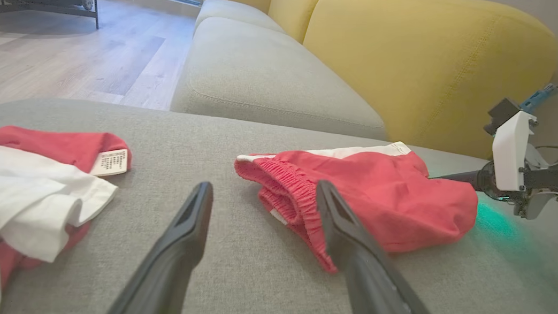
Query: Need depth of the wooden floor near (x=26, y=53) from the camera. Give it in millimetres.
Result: 1241 millimeters
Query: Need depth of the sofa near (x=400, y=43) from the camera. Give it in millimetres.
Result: 802 millimeters
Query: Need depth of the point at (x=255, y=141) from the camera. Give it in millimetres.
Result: 366 millimeters
